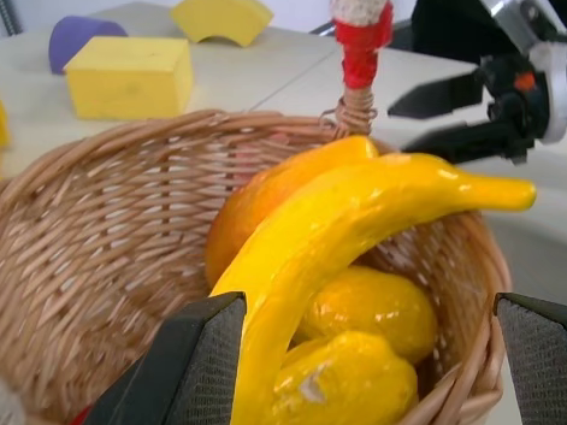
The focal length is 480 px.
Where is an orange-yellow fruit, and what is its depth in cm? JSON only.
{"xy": [273, 194], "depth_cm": 22.3}
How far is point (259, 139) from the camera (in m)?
0.242
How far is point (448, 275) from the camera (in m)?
0.214
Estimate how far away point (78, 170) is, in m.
0.202
